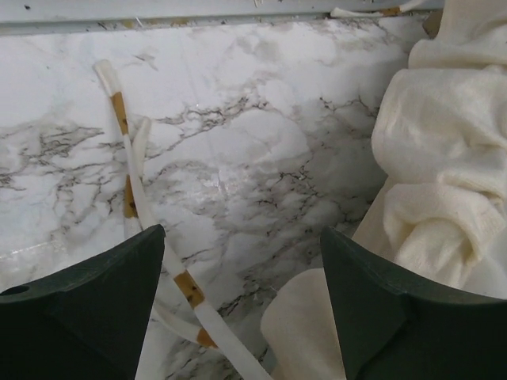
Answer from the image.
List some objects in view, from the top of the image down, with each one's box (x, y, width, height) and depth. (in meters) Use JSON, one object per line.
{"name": "cream cloth", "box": [261, 0, 246, 380], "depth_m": 0.209}
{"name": "white plastic tube", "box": [124, 117, 91, 231], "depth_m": 0.239}

